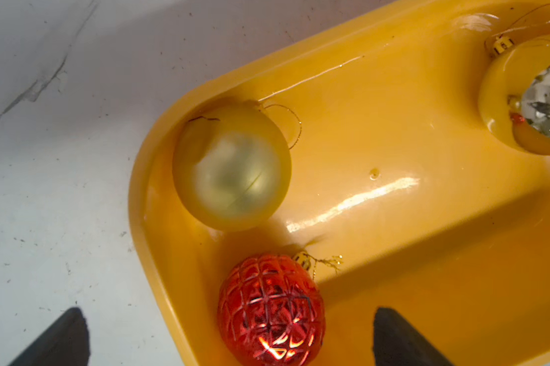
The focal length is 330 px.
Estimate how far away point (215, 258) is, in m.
0.20
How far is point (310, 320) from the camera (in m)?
0.16
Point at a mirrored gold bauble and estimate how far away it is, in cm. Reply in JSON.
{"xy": [231, 153], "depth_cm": 14.6}
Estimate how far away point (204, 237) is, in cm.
19.4
